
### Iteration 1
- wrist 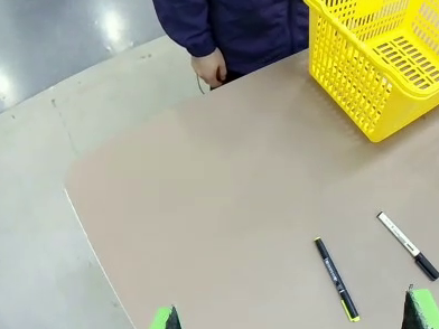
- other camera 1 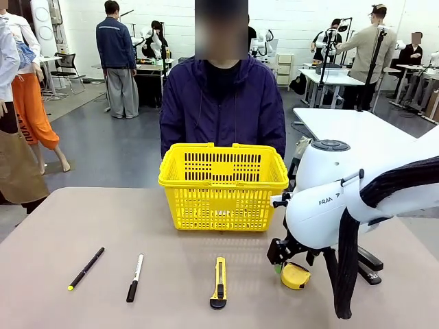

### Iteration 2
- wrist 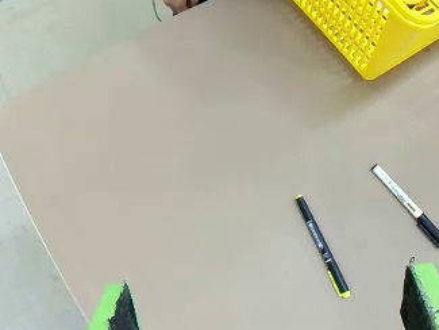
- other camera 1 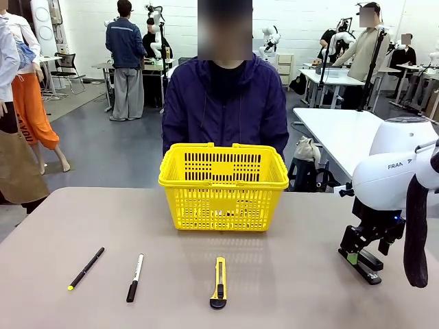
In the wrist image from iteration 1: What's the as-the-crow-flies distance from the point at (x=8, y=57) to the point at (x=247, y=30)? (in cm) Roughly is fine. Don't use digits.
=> One hundred sixty-nine centimetres
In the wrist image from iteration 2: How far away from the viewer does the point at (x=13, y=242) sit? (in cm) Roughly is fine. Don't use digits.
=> One hundred forty-one centimetres
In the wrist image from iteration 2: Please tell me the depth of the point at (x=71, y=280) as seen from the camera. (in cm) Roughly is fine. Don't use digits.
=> Fifty-four centimetres
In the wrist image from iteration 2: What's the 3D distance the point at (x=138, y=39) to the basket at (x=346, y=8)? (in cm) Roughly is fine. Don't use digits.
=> Twenty-nine centimetres
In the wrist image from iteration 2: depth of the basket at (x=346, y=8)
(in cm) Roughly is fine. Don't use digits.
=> Fifty-seven centimetres
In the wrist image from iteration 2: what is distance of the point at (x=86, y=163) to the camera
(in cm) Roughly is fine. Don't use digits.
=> Fifty-nine centimetres
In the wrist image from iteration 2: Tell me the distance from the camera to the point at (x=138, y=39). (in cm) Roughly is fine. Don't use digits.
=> Sixty-six centimetres
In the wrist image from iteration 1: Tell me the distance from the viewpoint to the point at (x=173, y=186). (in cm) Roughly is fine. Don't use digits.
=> Sixty-two centimetres
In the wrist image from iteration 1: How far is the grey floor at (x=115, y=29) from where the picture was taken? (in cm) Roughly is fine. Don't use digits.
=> Two hundred five centimetres
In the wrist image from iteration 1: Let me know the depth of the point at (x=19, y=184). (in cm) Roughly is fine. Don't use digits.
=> One hundred sixty centimetres
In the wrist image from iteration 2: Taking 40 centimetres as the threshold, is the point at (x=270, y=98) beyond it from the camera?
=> Yes
